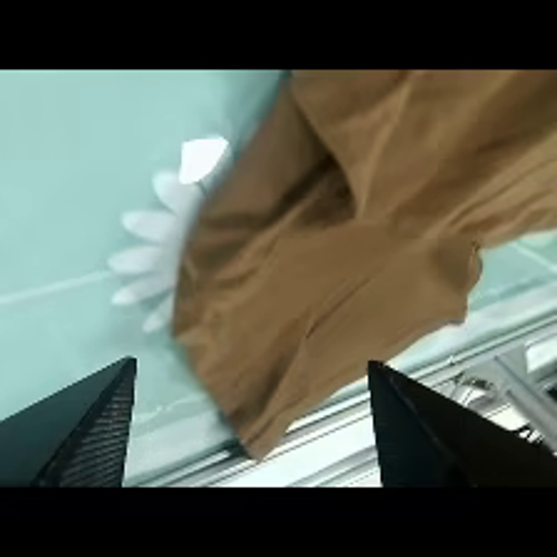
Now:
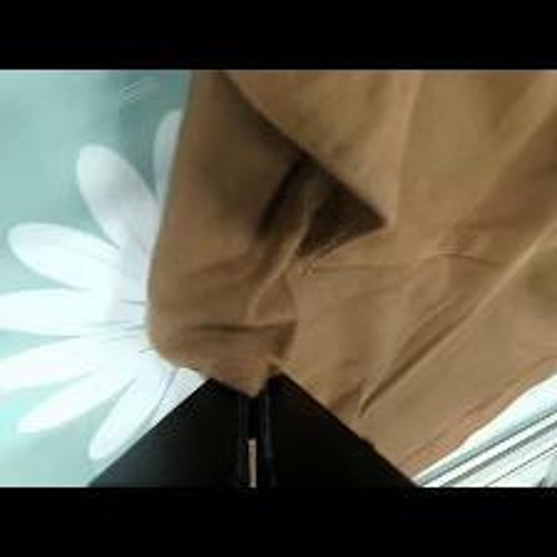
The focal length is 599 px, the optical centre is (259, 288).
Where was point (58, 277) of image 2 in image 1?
[160, 205]
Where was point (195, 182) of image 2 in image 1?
[252, 161]
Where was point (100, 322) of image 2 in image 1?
[173, 238]
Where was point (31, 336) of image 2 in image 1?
[133, 241]
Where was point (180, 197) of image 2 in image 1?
[241, 168]
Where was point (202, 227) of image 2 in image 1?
[249, 188]
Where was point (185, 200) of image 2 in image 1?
[243, 170]
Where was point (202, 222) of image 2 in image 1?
[250, 185]
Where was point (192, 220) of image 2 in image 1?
[245, 182]
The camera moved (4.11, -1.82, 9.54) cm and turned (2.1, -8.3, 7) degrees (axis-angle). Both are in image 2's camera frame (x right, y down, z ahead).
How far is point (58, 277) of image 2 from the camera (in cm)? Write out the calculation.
Match in image 1: (160, 205)
Lens distortion: small
Corrected for the turn = (160, 205) rotated by (-2.1, 8.3, -7) degrees = (240, 235)
Disparity in x = 240 - 58 = 182 px
Pixels from centre = 240 - 259 = -19 px
Depth = (focal length × move right - pixels from centre × move ahead) / disparity = (599 × 4.11 - (-19) × 9.54) / 182 = (2461.89 - (-181.26)) / 182 = 2643.15 / 182 = 14.5 cm
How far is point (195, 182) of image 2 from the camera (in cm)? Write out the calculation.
Match in image 1: (252, 161)
Lens distortion: small
Corrected for the turn = (252, 161) rotated by (-2.1, 8.3, -7) degrees = (325, 179)
Disparity in x = 325 - 195 = 130 px
Pixels from centre = 325 - 259 = 66 px
Depth = (focal length × move right - pixels from centre × move ahead) / disparity = (599 × 4.11 - 66 × 9.54) / 130 = (2461.89 - 629.64) / 130 = 1832.25 / 130 = 14.1 cm
